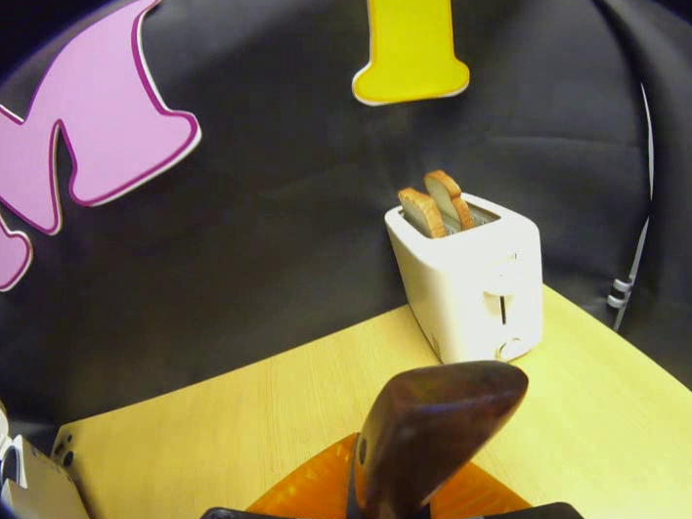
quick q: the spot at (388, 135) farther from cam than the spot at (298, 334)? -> No
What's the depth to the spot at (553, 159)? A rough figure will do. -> 37cm
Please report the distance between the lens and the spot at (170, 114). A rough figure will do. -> 23cm
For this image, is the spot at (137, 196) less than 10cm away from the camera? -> No
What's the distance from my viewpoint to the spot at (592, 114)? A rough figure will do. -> 31cm
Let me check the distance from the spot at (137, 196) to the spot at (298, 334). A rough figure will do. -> 31cm
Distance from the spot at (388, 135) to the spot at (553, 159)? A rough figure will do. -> 25cm
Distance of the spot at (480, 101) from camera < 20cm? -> No
